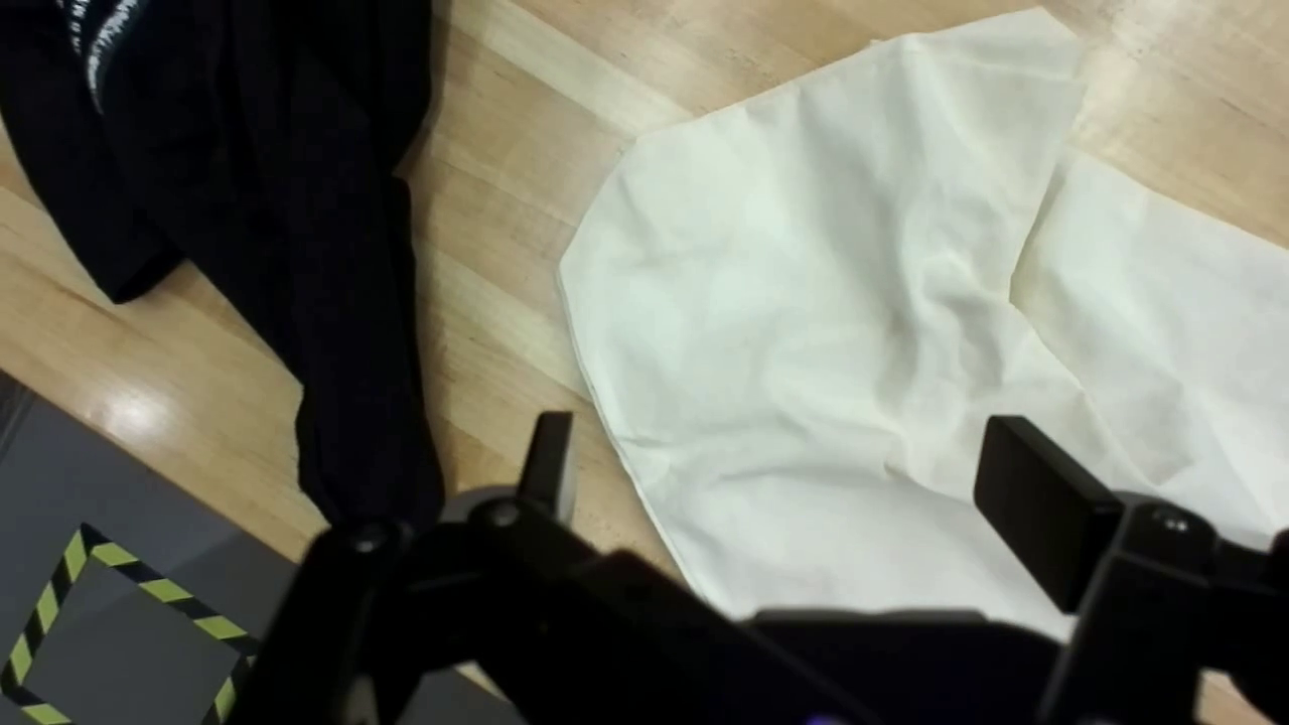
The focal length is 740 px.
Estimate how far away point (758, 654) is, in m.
0.076
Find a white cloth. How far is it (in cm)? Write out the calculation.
Position in the image: (817, 313)
Opposite edges: (630, 475), (1241, 231)
Apparent size = √((1241 − 630)² + (475 − 231)²) = 658 px
Real size ≈ 31.5 cm
Distance = focal length × real size ÷ apparent size = 740 × 31.5 ÷ 658 = 35.4 cm
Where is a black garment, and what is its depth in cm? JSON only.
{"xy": [212, 117], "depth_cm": 36.1}
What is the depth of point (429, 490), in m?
0.392
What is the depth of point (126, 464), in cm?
146.0
